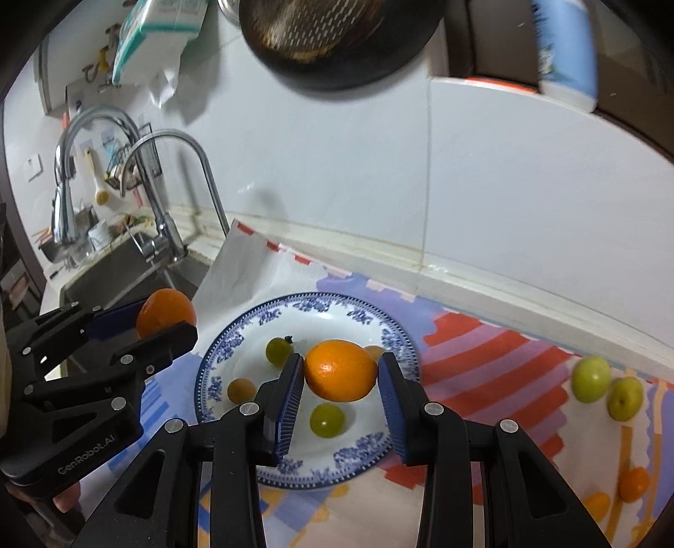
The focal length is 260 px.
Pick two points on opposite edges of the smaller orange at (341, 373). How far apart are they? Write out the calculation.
Actual size ≈ 3.0 cm
Opposite edges: (341, 339), (341, 402)
Size in pixels = 402 - 339 = 63 px
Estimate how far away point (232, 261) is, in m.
0.312
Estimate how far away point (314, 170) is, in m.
0.289
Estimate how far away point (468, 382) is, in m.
0.214
